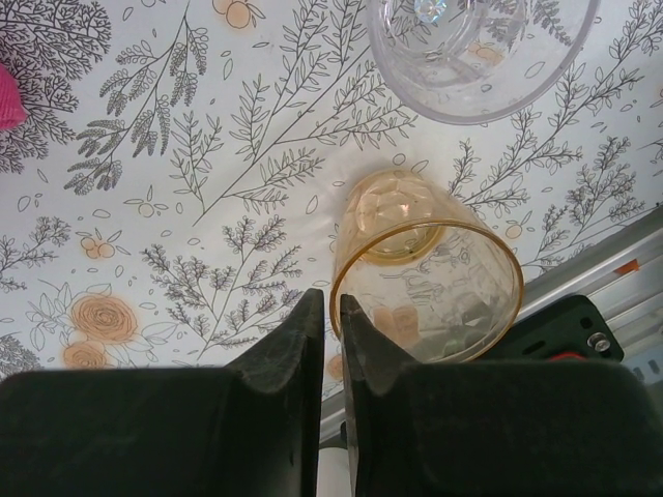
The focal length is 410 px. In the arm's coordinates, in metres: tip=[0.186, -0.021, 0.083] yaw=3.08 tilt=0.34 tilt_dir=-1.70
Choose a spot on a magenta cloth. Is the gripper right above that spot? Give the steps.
Magenta cloth: pixel (17, 116)
Spot straight below the gripper: (328, 210)
Offset right in the picture ≈ -0.133 m
Offset up in the picture ≈ 0.055 m
Picture right, in the arm's axes = (cos(yaw), sin(yaw)) = (cos(3.08), sin(3.08)) = (-0.998, 0.062)
Picture up, in the arm's axes = (-sin(yaw), cos(yaw)) = (-0.062, -0.998)
Move = offset right × picture right + offset up × picture up = -0.133 × (-0.998, 0.062) + 0.055 × (-0.062, -0.998) = (0.129, -0.063) m
New position = tip + move = (0.186, -0.021) + (0.129, -0.063) = (0.315, -0.084) m
Length of the move = √(0.129² + (-0.063)²) = 0.144 m
Lined up (within 0.02 m)? 0.144 ≥ 0.02, so no
